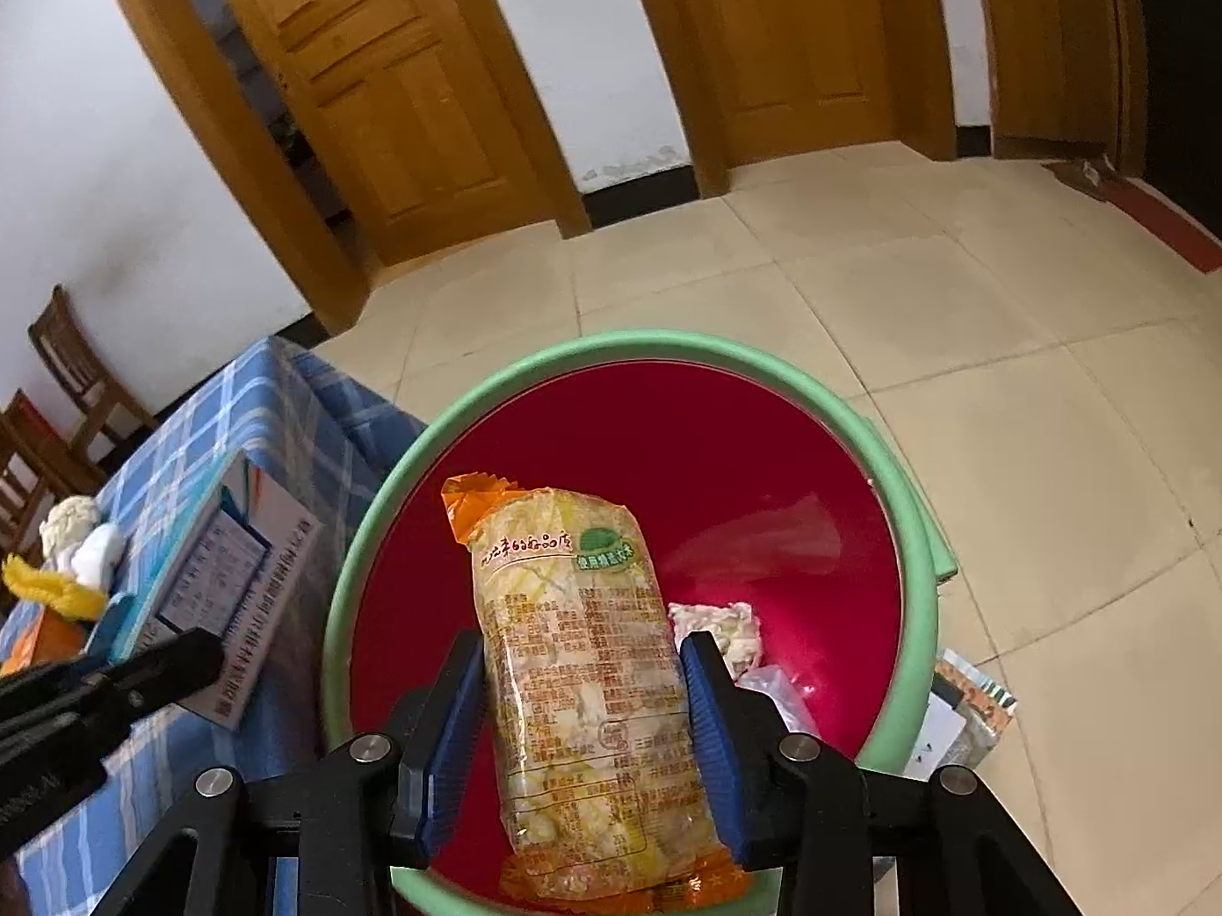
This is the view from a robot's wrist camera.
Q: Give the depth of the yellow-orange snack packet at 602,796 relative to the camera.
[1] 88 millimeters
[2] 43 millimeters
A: 1
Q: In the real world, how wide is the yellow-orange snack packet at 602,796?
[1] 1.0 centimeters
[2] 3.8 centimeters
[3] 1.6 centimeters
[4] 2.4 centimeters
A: 2
